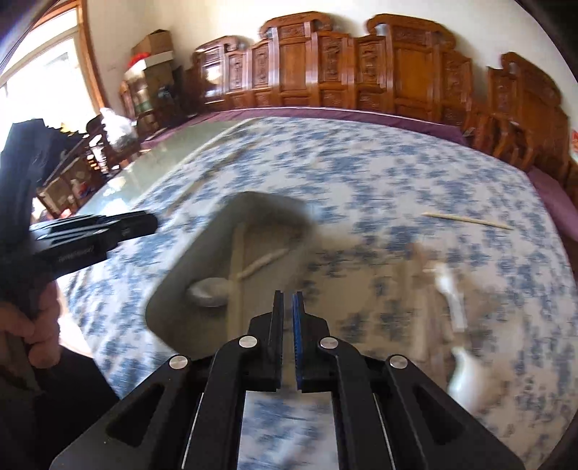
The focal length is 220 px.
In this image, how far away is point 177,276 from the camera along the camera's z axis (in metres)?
0.224

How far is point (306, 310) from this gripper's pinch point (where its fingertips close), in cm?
10.3

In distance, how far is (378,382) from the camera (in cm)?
6.3

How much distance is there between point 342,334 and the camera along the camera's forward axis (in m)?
0.201

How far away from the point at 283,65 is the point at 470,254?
1.462 metres

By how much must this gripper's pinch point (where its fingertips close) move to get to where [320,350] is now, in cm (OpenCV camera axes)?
(1.1, 0.3, -5.5)

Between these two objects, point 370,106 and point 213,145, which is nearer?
point 213,145

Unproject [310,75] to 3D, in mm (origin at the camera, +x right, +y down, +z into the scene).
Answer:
(141, -1020, 1060)

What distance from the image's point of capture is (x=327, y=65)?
97.9 cm

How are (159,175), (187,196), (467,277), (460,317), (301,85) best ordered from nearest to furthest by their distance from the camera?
1. (460,317)
2. (467,277)
3. (187,196)
4. (159,175)
5. (301,85)

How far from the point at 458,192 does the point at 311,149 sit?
329 millimetres

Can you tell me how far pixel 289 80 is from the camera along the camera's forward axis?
1.133 metres

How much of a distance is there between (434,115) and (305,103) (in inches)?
30.61

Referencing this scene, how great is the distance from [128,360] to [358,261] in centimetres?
31.3

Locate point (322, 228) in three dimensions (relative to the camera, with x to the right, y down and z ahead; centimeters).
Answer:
(4.7, -2.1, 30.1)

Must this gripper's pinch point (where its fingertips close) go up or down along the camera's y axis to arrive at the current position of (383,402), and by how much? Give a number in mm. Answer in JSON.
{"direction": "down", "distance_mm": 19}

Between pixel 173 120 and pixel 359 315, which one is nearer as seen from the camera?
pixel 359 315

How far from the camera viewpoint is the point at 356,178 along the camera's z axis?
1.227 ft

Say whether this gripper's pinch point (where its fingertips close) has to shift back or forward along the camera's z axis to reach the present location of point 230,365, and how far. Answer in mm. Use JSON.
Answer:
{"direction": "back", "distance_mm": 64}

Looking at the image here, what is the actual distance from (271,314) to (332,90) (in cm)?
136.8

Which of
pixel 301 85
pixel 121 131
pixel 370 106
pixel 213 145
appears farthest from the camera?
pixel 121 131

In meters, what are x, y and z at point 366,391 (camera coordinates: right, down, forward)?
(0.024, 0.044, 0.053)

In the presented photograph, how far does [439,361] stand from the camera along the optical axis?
15.9 cm

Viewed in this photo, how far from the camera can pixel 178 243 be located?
321mm

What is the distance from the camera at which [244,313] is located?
9.05 inches

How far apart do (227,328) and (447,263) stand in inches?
10.93

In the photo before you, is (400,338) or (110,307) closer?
(400,338)
